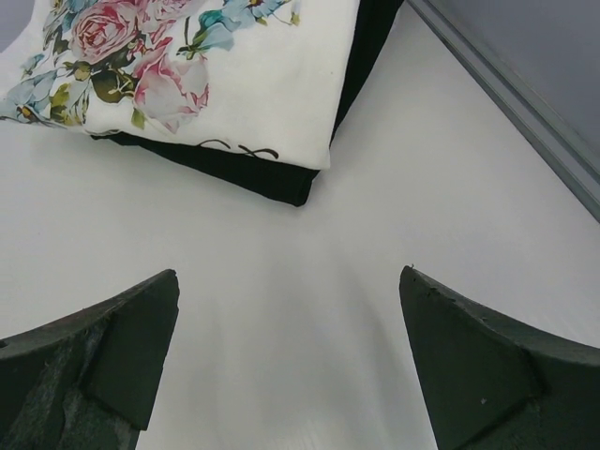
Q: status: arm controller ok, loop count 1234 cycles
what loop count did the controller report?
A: 1234 cycles
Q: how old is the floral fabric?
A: Can't tell its age from a photo.
Q: Which is nearer to the camera, would you say: the spot located at <511, 89> or point <257, 367>? Reply in plain English.
A: That would be point <257, 367>.
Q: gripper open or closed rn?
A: It's open, with a wide gap between the two fingers.
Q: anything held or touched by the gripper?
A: Nothing is between the fingers, and they don't appear to be touching anything.
